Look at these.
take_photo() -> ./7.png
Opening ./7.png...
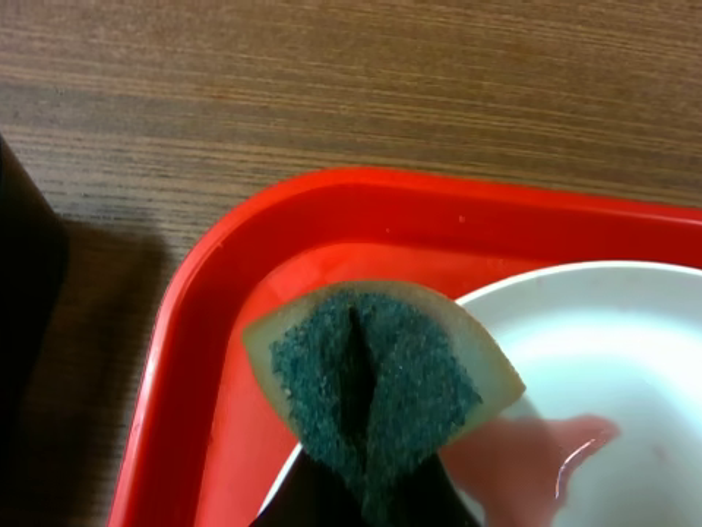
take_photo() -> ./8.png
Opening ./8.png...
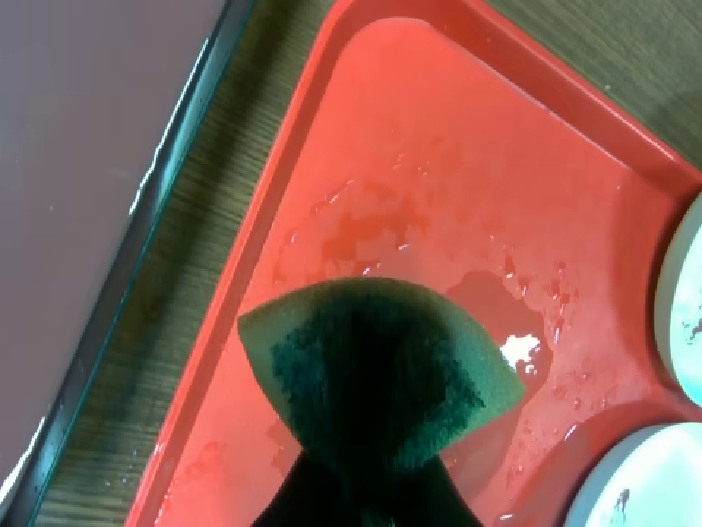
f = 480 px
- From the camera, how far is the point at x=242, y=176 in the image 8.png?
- About 7.4 inches
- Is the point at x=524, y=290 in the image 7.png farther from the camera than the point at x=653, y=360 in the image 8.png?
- No
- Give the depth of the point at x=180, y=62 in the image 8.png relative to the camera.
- About 6.8 inches
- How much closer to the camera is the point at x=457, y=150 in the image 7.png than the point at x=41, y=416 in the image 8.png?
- 0.9 inches
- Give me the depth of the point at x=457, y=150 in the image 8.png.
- About 8.6 inches
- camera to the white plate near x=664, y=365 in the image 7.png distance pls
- About 4.8 inches
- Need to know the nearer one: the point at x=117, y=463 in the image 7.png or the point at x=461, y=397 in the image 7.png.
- The point at x=461, y=397 in the image 7.png
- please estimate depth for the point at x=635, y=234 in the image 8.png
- About 10.7 inches
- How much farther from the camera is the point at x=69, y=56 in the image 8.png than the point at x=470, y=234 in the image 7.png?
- 1.2 inches
